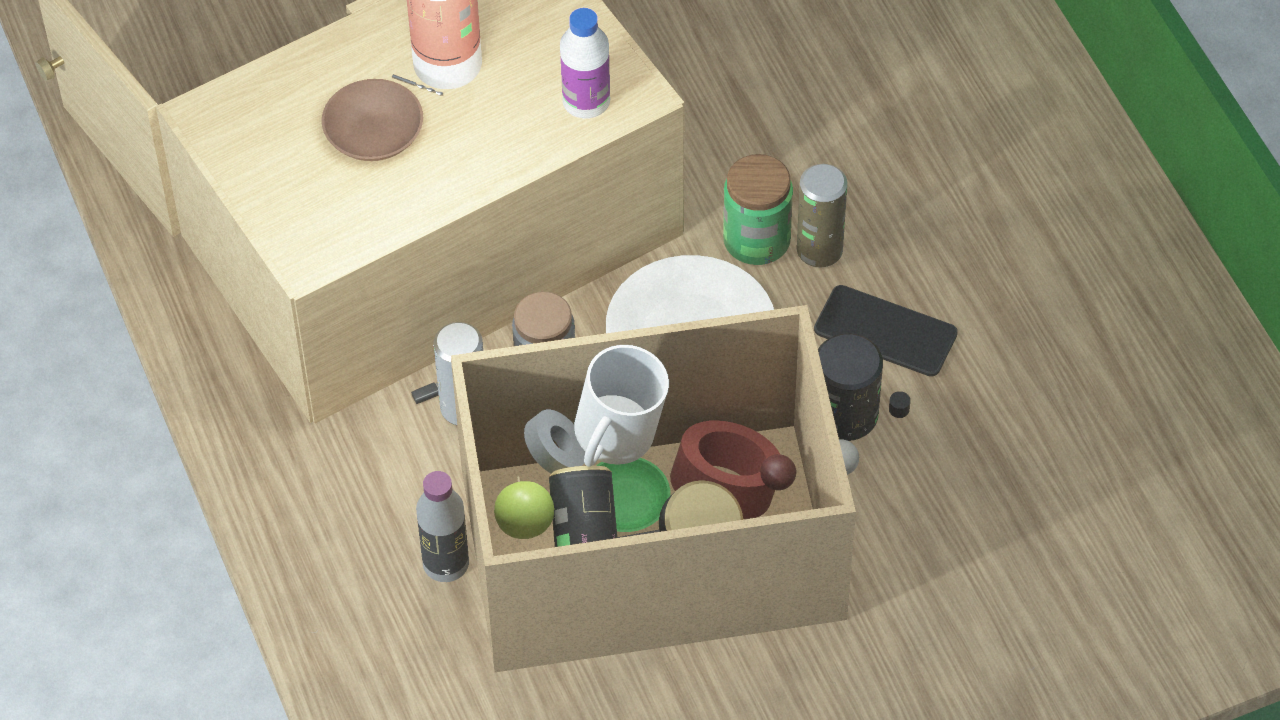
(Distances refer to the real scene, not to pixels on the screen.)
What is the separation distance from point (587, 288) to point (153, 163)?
50.9 cm

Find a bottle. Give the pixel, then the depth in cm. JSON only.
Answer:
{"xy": [585, 66], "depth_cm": 370.4}

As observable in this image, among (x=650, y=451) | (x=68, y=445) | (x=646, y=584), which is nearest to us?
(x=646, y=584)

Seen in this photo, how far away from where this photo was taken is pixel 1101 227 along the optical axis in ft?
13.071

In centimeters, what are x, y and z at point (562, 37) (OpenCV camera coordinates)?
(-8.3, -34.6, 371.3)

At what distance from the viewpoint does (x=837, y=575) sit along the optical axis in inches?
142.31

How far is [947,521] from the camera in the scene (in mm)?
3764

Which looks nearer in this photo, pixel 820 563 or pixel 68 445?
pixel 820 563

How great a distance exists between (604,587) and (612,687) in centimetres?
14.8

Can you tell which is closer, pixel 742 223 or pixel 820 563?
pixel 820 563

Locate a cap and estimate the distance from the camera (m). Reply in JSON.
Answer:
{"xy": [899, 404], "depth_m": 3.827}

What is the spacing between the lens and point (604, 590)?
3561mm

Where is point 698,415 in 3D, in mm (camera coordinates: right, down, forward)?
(64, 61, 3782)

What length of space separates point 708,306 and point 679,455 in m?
0.259

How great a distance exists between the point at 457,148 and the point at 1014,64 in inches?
29.48

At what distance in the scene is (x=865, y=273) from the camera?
12.962 feet

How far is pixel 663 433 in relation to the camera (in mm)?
3800

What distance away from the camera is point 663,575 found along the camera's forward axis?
355.6cm

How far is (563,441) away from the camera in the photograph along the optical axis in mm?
3664
